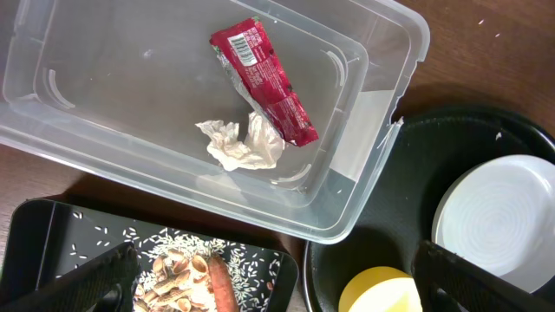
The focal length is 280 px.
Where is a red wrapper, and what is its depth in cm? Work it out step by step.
Pixel: (263, 82)
Edge pixels: (232, 26), (292, 144)
Size in pixels = √((292 - 232)² + (144 - 26)²) = 132 px
Physical size ≈ 12.8 cm
Distance = focal length × physical size / size in pixels = 280 × 12.8 / 132 = 27.2 cm
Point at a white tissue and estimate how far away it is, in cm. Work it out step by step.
Pixel: (238, 156)
Edge pixels: (207, 151), (280, 137)
Size in pixels = √((280 - 207)² + (151 - 137)²) = 74 px
Physical size ≈ 7.4 cm
Distance = focal length × physical size / size in pixels = 280 × 7.4 / 74 = 28.0 cm
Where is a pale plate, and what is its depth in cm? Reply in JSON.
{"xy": [494, 220], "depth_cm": 35.3}
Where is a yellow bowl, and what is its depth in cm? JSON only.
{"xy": [381, 293], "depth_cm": 30.1}
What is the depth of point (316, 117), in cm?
30.8
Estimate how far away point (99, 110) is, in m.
0.280
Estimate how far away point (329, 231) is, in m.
0.223
